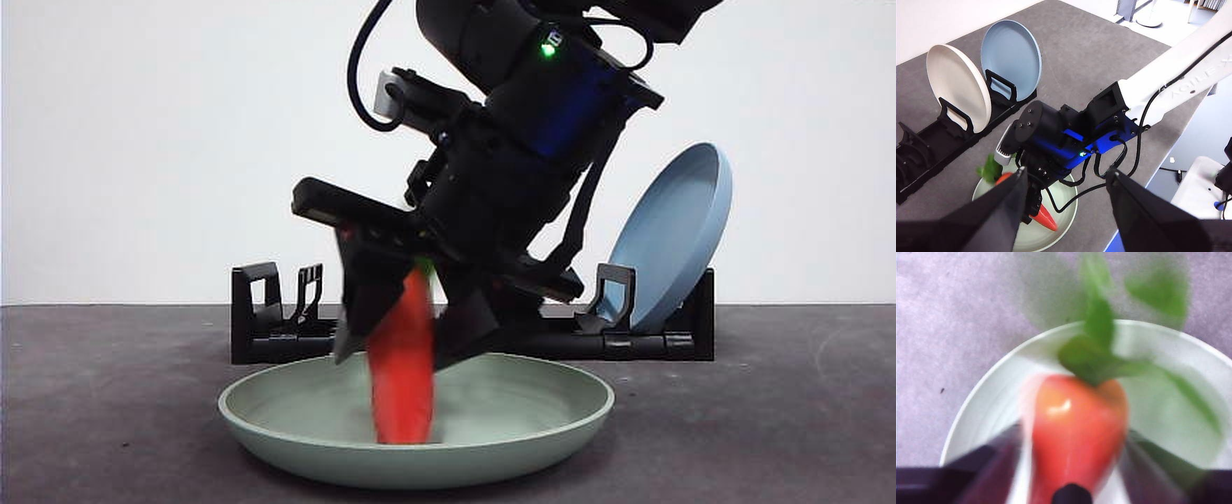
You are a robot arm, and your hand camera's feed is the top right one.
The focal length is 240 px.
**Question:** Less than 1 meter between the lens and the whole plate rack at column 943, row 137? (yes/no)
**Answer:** Yes

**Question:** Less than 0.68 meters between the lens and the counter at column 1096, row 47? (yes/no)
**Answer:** No

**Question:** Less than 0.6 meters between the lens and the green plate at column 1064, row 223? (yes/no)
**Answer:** Yes

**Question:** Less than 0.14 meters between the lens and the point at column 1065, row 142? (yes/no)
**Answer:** No

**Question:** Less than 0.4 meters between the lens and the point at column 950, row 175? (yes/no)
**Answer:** No

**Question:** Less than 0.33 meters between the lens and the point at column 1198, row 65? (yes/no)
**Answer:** Yes

